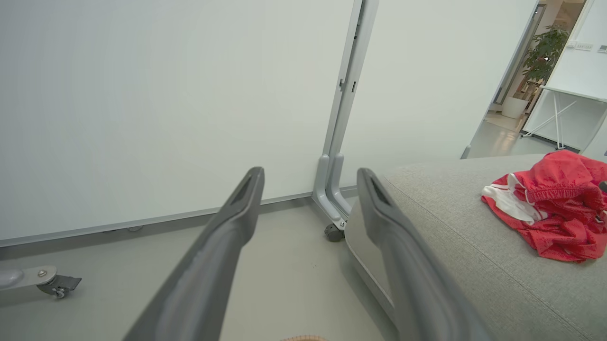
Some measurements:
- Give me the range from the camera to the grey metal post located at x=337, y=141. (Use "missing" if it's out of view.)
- 829 mm
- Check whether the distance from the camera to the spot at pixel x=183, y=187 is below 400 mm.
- No
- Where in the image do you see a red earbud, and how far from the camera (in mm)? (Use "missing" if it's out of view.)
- missing
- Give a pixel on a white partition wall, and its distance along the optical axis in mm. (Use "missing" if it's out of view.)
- x=142, y=104, 506 mm
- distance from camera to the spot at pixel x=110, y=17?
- 415 mm
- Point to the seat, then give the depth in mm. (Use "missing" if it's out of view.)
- x=473, y=264, 362 mm
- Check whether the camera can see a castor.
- Yes
